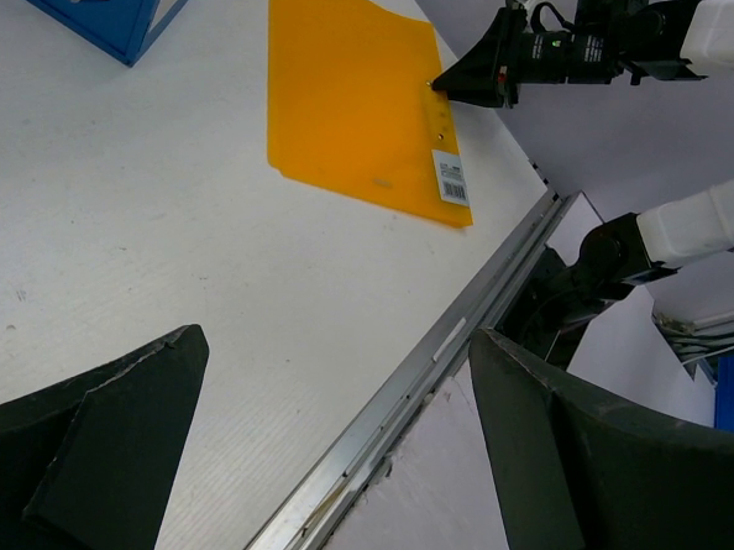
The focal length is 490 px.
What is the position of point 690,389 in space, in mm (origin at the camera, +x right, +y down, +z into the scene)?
(513, 183, 774)

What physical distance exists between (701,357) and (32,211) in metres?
0.91

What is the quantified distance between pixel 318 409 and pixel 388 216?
0.21 meters

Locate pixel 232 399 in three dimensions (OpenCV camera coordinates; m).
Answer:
(-0.091, 0.085, 0.327)

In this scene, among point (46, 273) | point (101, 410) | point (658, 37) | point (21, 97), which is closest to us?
point (101, 410)

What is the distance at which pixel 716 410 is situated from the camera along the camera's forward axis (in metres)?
0.81

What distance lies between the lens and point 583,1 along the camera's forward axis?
0.53m

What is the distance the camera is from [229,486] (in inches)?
11.99

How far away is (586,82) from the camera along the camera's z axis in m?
0.53

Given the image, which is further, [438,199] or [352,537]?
[438,199]

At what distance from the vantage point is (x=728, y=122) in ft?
2.13

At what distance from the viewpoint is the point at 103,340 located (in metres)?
0.29

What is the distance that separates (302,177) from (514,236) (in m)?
0.32

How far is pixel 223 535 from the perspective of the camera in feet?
0.96

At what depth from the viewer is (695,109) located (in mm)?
659

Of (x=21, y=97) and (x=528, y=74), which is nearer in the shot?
(x=21, y=97)

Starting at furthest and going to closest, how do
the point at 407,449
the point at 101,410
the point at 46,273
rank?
the point at 407,449 → the point at 46,273 → the point at 101,410

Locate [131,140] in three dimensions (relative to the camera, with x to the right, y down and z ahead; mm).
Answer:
(-174, -100, 353)

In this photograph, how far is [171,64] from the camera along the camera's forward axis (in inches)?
15.76

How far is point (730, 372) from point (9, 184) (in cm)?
103.0

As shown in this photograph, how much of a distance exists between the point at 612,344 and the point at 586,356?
0.08 meters

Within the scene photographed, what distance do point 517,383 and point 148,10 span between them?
0.36m
